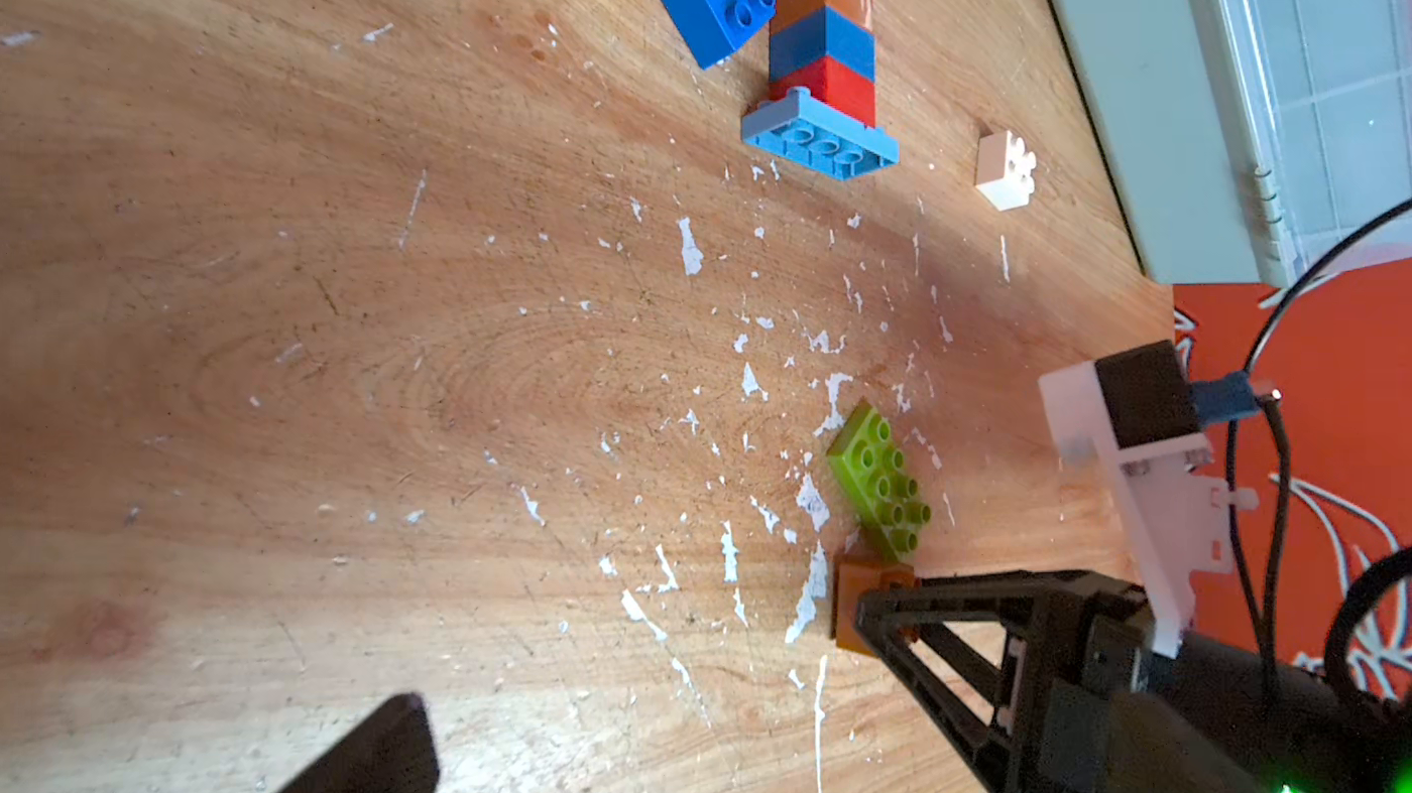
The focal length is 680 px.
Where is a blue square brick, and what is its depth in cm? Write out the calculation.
Location: (823, 35)
Endpoints: (770, 43), (873, 43)
Size in the image = 873 - 770 = 103 px
Real size ~ 4.2 cm
Depth = focal length * real size / size in the image = 680 * 4.2 / 103 = 27.7 cm
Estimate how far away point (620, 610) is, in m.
0.213
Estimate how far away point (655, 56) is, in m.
0.241
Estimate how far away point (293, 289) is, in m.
0.159
